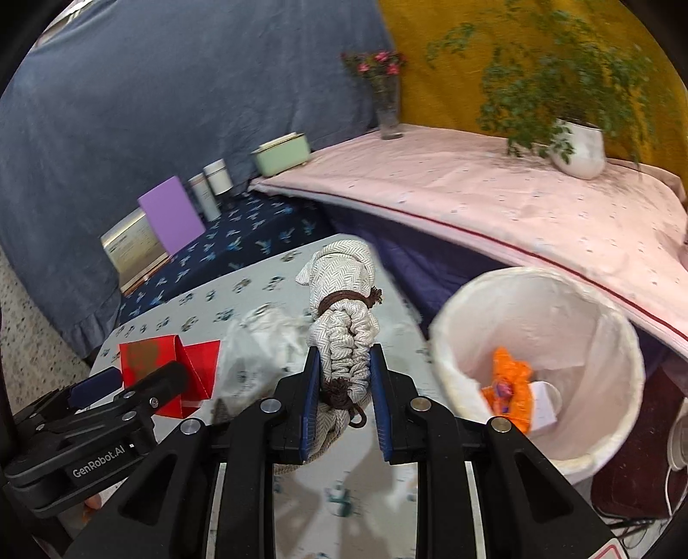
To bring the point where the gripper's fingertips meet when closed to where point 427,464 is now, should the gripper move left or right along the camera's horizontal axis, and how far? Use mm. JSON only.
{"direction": "right", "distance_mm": 19}

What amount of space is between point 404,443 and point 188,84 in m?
1.110

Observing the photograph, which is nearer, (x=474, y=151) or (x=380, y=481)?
(x=380, y=481)

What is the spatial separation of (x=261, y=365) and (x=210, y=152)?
92.5cm

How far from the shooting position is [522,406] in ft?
0.947

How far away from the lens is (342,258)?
0.145 m

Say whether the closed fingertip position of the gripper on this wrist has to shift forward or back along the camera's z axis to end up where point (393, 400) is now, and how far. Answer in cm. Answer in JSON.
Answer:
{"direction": "back", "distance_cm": 4.8}

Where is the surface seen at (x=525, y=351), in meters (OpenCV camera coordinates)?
(0.288, 0.100, 0.349)

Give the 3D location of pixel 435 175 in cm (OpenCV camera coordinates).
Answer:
(19.9, -25.4, 53.3)

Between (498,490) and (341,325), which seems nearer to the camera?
(498,490)

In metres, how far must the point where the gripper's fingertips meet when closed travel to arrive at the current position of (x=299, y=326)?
0.210

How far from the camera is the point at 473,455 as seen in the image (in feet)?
0.201

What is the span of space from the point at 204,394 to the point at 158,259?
787 mm

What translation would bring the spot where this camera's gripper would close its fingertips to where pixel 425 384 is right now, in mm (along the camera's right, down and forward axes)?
(74, 53, 102)

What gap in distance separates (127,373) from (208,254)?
605mm

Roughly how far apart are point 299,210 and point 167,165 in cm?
55.4

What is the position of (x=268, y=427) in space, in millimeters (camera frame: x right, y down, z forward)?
(-23, 40, 69)

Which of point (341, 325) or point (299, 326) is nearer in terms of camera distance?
point (341, 325)

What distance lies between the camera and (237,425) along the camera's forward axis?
0.066 meters

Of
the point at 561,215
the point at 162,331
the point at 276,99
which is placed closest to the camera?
the point at 561,215

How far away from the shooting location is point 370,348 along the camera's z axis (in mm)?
120

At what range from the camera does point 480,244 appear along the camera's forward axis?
0.344 meters

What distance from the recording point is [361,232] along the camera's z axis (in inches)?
32.19

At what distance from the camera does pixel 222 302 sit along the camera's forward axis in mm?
420

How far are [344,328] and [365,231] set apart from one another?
2.305 feet

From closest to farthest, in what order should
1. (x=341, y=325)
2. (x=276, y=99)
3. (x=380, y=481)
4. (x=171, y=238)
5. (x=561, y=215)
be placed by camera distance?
(x=341, y=325)
(x=380, y=481)
(x=561, y=215)
(x=171, y=238)
(x=276, y=99)

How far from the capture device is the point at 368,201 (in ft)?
1.633
